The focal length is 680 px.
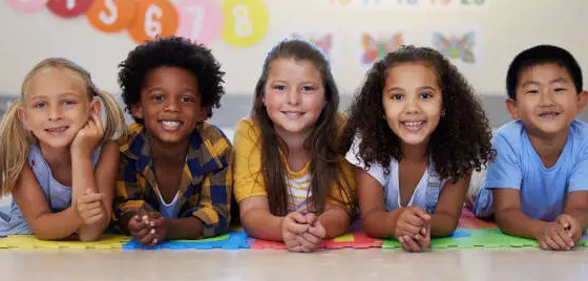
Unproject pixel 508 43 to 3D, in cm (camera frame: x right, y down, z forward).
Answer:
(153, -69, 481)

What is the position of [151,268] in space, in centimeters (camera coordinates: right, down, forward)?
(-32, 29, 154)

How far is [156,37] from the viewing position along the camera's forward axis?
6.75 feet

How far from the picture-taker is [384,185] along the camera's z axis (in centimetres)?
190

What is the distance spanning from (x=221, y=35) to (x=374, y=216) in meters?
3.20

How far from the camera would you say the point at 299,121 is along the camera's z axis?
190cm

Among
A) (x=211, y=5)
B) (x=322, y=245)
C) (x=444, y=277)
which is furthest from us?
(x=211, y=5)

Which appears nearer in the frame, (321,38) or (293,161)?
(293,161)

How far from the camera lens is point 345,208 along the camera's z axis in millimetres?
1956

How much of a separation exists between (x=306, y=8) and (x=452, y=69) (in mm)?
2997

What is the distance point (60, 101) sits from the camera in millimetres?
1799

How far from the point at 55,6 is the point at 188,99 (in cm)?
323

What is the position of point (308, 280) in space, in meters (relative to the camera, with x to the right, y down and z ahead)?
(0.03, 0.30, 1.43)

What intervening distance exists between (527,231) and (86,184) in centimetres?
116

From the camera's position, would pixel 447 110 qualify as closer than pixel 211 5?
Yes

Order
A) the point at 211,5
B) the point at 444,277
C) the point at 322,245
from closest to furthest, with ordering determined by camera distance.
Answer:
the point at 444,277 < the point at 322,245 < the point at 211,5

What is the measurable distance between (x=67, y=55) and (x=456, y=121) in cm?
364

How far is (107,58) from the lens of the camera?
15.7 ft

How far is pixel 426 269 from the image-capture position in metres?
1.51

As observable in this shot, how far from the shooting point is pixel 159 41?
6.61ft

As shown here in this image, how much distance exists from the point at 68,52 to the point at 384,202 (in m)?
3.53

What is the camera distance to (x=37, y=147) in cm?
184

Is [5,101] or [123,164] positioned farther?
[5,101]
